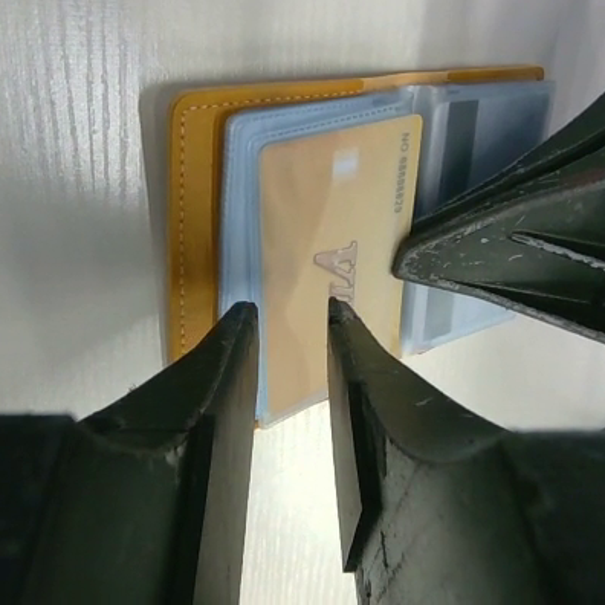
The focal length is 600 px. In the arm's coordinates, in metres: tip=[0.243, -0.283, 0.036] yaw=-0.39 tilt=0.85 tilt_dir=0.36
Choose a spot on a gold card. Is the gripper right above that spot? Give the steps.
Gold card: pixel (338, 188)
Spot straight below the gripper: (256, 297)
Gap right in the image ≈ 0.026 m
Gap up in the image ≈ 0.027 m
Image right, in the arm's axes = (cos(yaw), sin(yaw)) = (cos(-0.39), sin(-0.39)) = (0.925, -0.380)
Image up, in the arm's axes = (-sin(yaw), cos(yaw)) = (0.380, 0.925)
Move = gap right * image right + gap up * image up = 0.026 * (0.925, -0.380) + 0.027 * (0.380, 0.925) = (0.034, 0.015) m
Goal = tip + move = (0.243, -0.283) + (0.034, 0.015) = (0.277, -0.268) m
Distance to move = sqrt(0.034^2 + 0.015^2) = 0.037 m
Lined up (within 0.02 m)? 0.037 >= 0.02, so no
